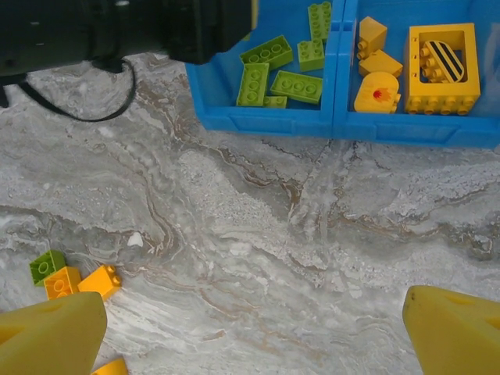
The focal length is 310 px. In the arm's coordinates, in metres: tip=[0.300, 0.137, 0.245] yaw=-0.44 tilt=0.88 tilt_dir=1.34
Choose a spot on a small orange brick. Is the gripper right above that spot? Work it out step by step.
Small orange brick: pixel (103, 281)
Where the gripper would land: (310, 316)
Gap right in the picture ≈ -0.228 m
Gap up in the picture ≈ 0.038 m
Picture right, in the arm's axes = (cos(yaw), sin(yaw)) = (cos(-0.44), sin(-0.44)) = (0.905, -0.426)
Picture up, in the arm's axes = (-sin(yaw), cos(yaw)) = (0.426, 0.905)
Move = gap right * picture right + gap up * picture up = -0.228 * (0.905, -0.426) + 0.038 * (0.426, 0.905) = (-0.190, 0.132) m
Goal = tip + move = (0.300, 0.137) + (-0.190, 0.132) = (0.110, 0.269) m
Length of the move = sqrt((-0.190)^2 + 0.132^2) = 0.231 m
Lined up (within 0.02 m)? 0.231 >= 0.02, so no
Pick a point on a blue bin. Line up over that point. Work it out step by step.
Blue bin: pixel (214, 81)
Where the gripper would land: (310, 316)
Gap right in the picture ≈ -0.084 m
Gap up in the picture ≈ 0.253 m
Picture right, in the arm's axes = (cos(yaw), sin(yaw)) = (cos(-0.44), sin(-0.44)) = (0.905, -0.426)
Picture up, in the arm's axes = (-sin(yaw), cos(yaw)) = (0.426, 0.905)
Move = gap right * picture right + gap up * picture up = -0.084 * (0.905, -0.426) + 0.253 * (0.426, 0.905) = (0.032, 0.265) m
Goal = tip + move = (0.300, 0.137) + (0.032, 0.265) = (0.332, 0.402) m
Length of the move = sqrt(0.032^2 + 0.265^2) = 0.267 m
Lined up before moving (within 0.02 m)? 0.267 >= 0.02, so no
